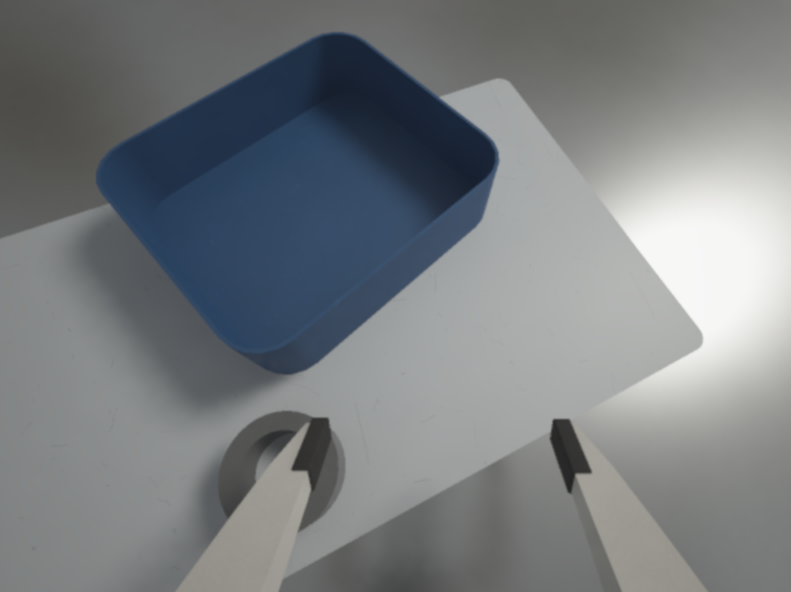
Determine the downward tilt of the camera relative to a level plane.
67 deg
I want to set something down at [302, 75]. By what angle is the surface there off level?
90 deg
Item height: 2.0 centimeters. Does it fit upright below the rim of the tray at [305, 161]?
yes
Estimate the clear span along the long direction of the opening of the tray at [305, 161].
15.5 centimeters
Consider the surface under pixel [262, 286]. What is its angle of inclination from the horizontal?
0 deg
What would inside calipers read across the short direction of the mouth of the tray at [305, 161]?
13.5 centimeters
